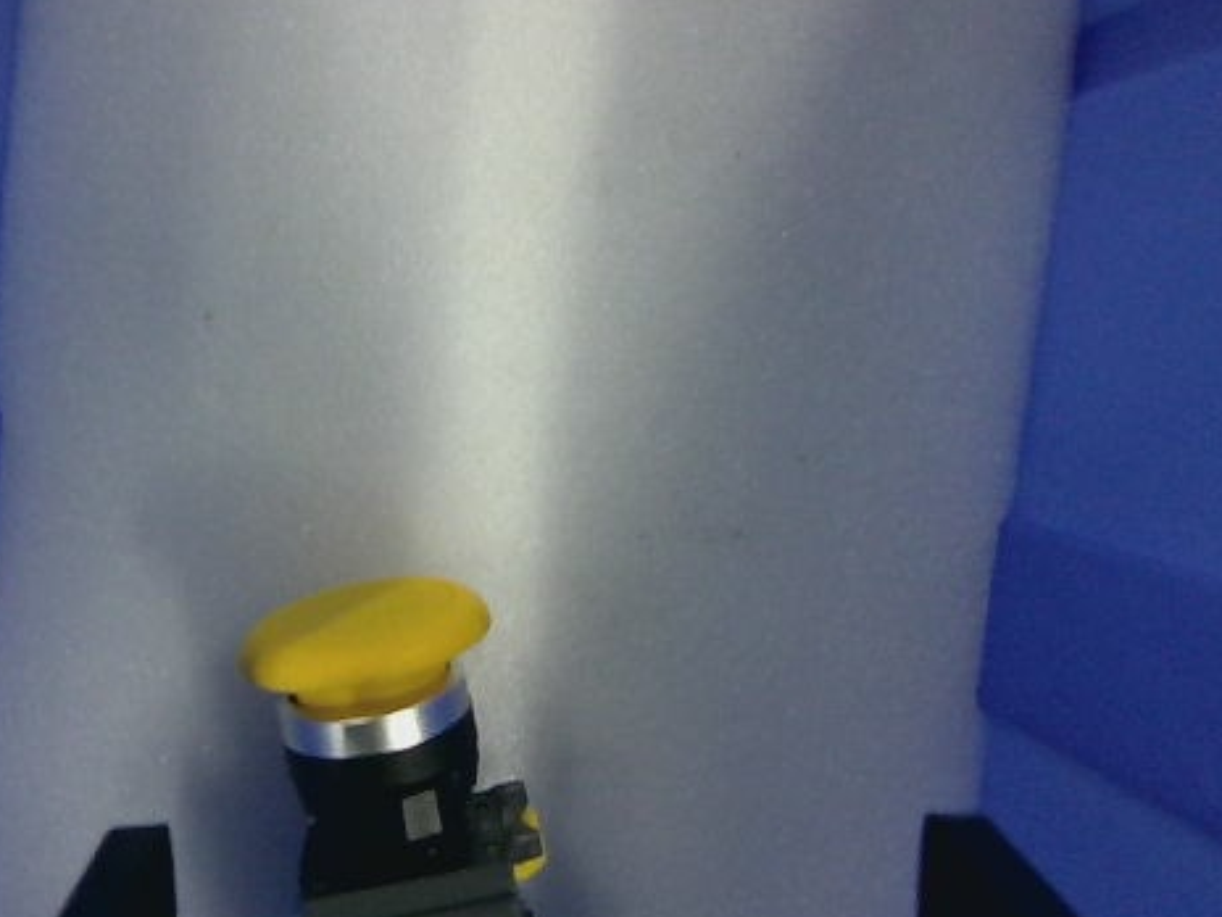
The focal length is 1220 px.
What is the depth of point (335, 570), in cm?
20.6
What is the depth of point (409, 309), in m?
0.20
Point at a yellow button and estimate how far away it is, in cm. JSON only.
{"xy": [367, 646], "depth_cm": 17.7}
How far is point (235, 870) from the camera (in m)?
0.21
